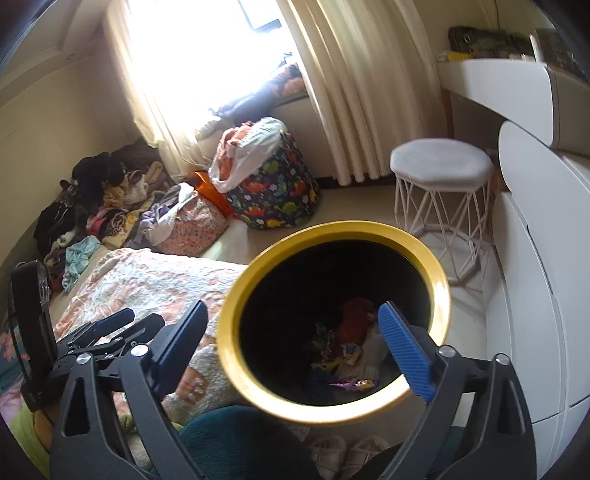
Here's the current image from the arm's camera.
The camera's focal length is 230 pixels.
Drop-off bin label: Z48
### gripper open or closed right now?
open, jaws wide apart

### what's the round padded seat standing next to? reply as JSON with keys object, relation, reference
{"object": "round padded stool", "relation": "next to", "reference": "white curved drawer unit"}

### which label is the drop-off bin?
Z48

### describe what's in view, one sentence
A cluttered, sunlit bedroom with a yellow-rimmed dark bin holding a few colourful items in front, a bed and piles of clothes and bags on the left, and a white stool by curved white furniture on the right.

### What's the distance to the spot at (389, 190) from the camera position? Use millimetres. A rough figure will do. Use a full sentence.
The z-distance from the camera to the spot at (389, 190) is 1251 millimetres.

